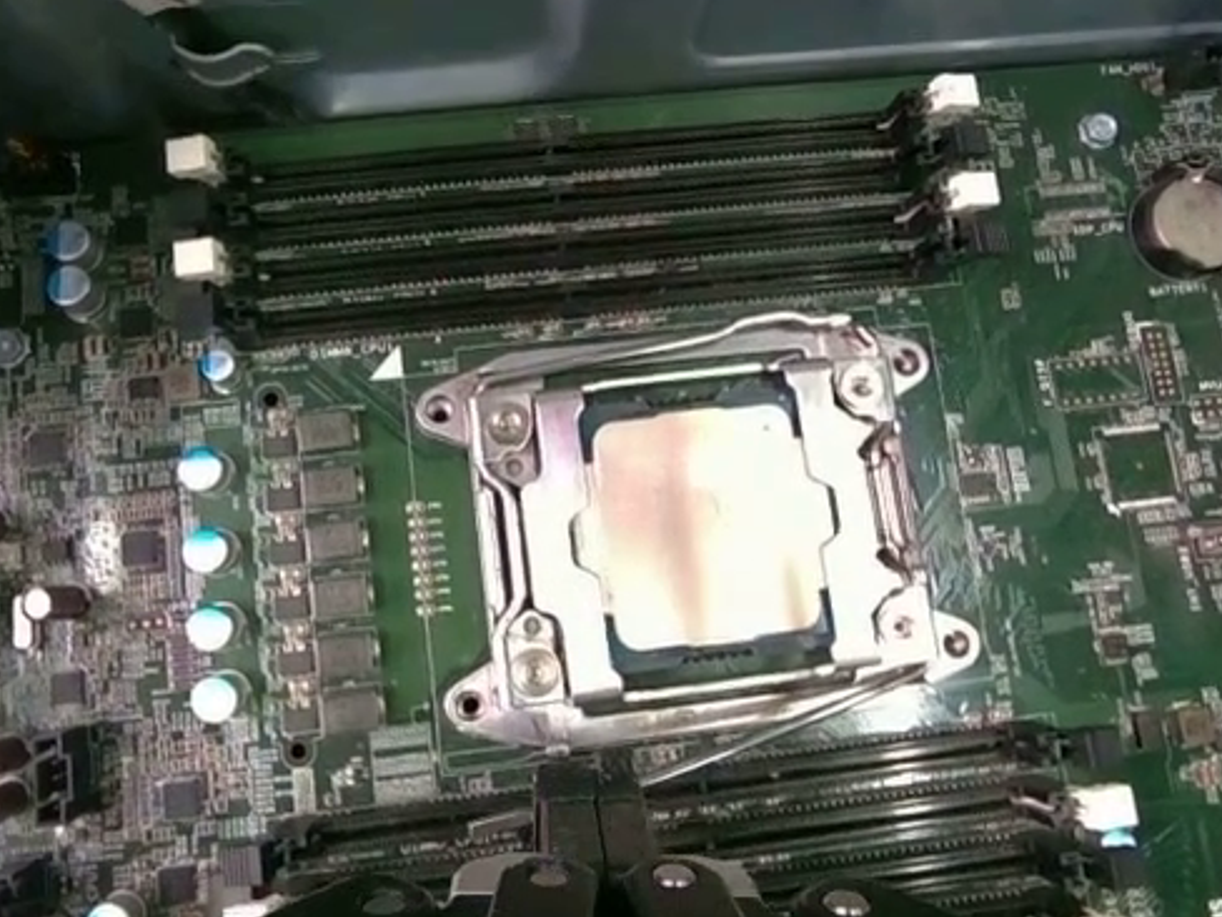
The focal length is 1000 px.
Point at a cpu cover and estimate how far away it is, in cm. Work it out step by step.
Position in the image: (539, 547)
Edge pixels: (485, 564), (910, 496)
Apparent size = sqrt((910 - 485)**2 + (564 - 496)**2) = 430 px
Actual size ~ 8.3 cm
Depth = focal length * actual size / apparent size = 1000 * 8.3 / 430 = 19.3 cm
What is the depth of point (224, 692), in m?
0.174
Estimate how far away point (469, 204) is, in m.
0.198
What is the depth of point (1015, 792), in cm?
18.2
